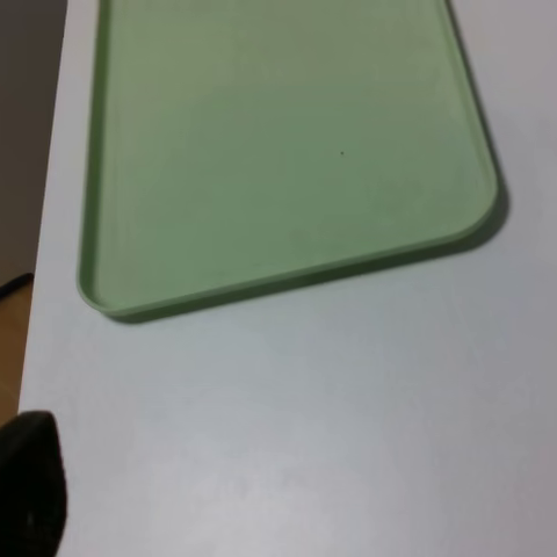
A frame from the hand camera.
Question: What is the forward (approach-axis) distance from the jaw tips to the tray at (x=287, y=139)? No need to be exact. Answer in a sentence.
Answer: For the fingertips to be even with the tray, the arm must advance 246 mm.

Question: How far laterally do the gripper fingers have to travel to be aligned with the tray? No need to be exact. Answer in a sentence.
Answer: The left-right offset of the tray with respect to the end effector is 4 mm left.

